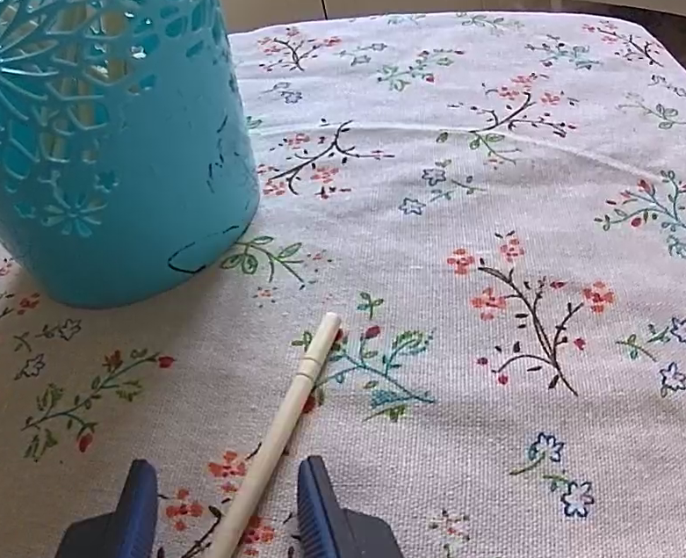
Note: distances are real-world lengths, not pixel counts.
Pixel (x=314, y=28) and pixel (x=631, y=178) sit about 215 mm from each other.
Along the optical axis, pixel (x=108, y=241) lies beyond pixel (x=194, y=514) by 31 mm.
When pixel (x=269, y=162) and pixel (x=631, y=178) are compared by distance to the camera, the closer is pixel (x=631, y=178).
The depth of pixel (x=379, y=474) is 125 mm.
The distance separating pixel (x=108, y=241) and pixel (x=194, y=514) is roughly 85 mm.
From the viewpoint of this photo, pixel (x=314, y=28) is 318 mm away.
